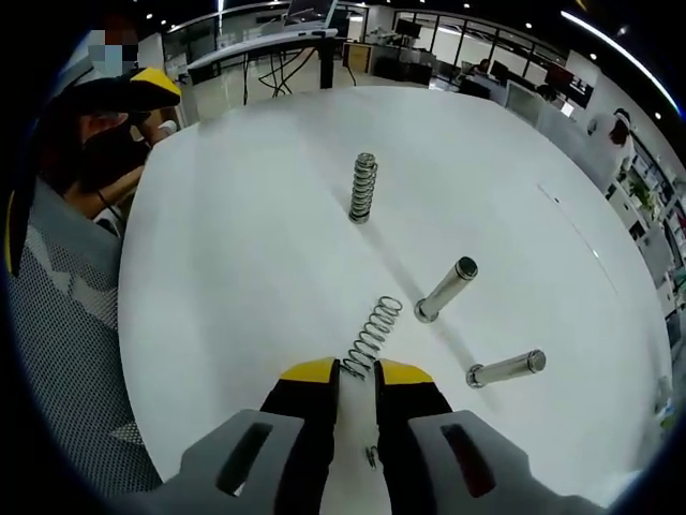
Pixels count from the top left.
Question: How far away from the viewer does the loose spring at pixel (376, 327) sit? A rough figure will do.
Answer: 14 centimeters

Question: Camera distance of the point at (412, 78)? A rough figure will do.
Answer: 326 centimeters

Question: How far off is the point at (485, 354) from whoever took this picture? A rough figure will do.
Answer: 13 centimeters

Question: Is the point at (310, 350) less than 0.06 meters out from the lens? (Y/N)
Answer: N

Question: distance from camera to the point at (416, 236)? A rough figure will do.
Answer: 18 centimeters

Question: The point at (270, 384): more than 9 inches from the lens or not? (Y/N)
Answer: N

